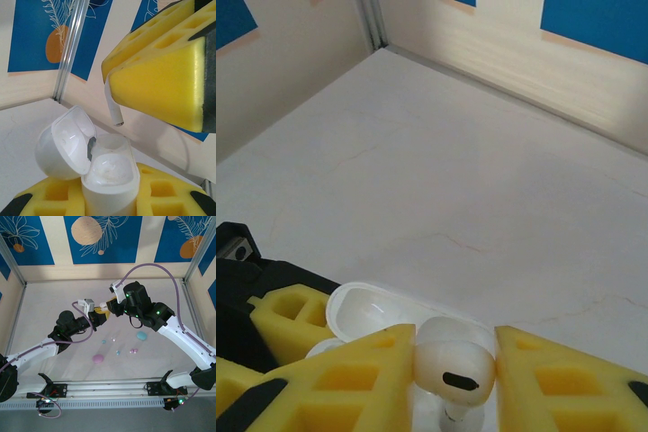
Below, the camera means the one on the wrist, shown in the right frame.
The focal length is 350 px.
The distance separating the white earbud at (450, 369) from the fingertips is 1.3 centimeters.
